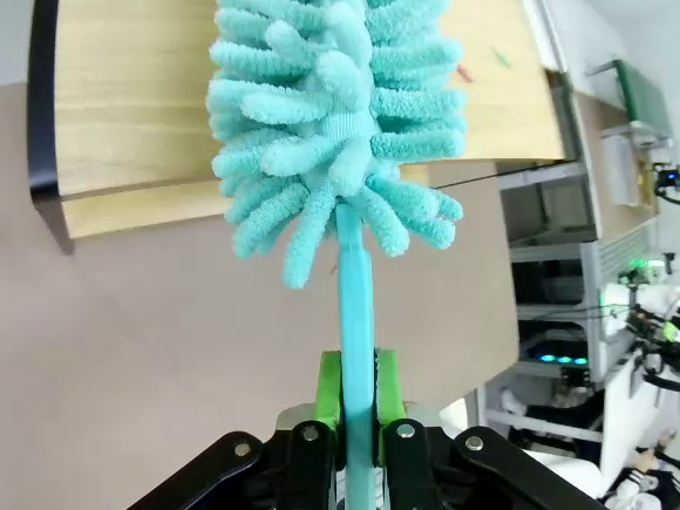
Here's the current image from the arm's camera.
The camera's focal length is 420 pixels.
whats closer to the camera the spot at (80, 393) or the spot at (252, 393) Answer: The spot at (80, 393).
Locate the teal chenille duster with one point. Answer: (335, 124)
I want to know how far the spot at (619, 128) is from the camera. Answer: 153.1 centimeters.
